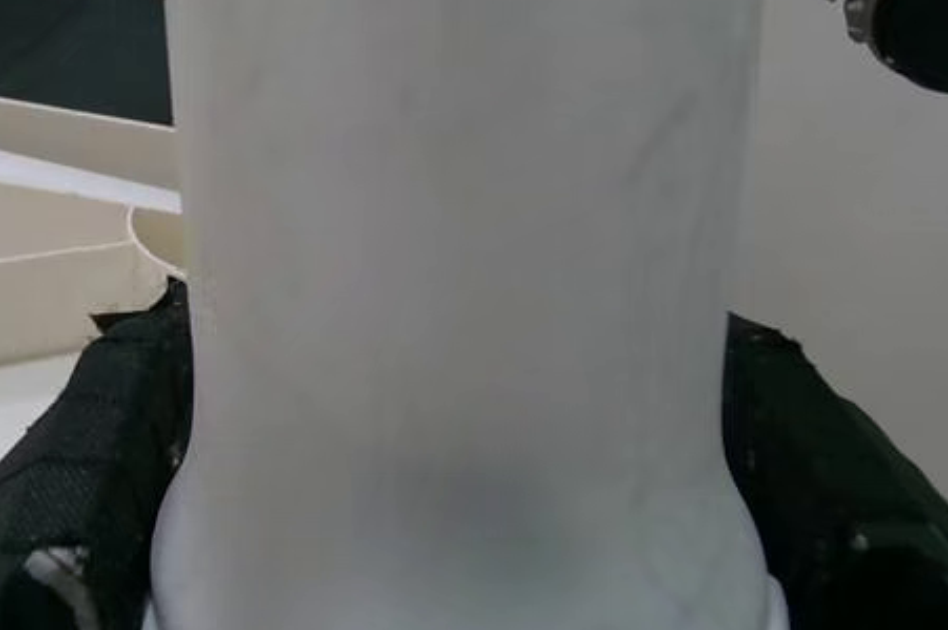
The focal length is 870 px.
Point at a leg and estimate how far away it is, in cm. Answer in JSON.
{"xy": [467, 259], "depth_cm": 5.3}
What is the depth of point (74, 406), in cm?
7.1
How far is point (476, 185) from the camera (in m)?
0.053
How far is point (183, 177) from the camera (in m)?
0.061
